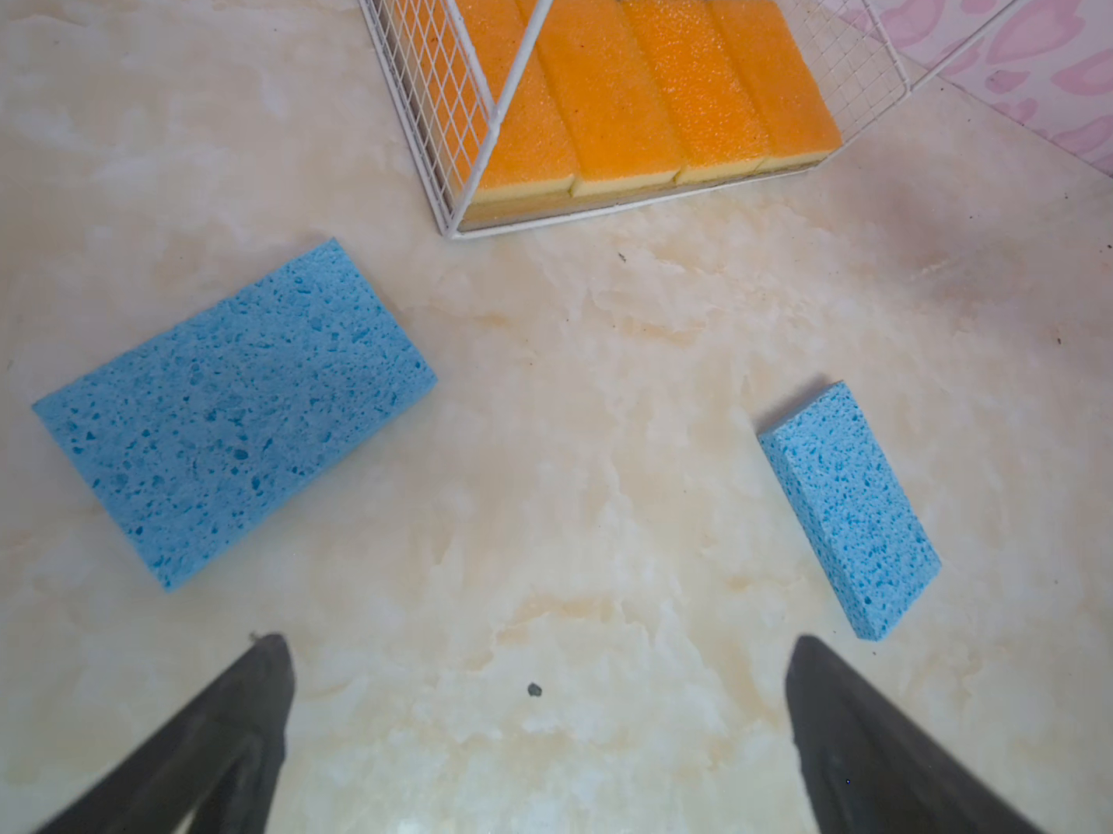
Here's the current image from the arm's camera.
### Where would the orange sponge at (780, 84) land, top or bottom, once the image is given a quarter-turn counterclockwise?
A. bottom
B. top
B. top

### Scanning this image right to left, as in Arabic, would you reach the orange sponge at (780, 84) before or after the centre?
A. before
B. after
A. before

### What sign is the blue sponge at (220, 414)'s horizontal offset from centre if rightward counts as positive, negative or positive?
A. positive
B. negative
B. negative

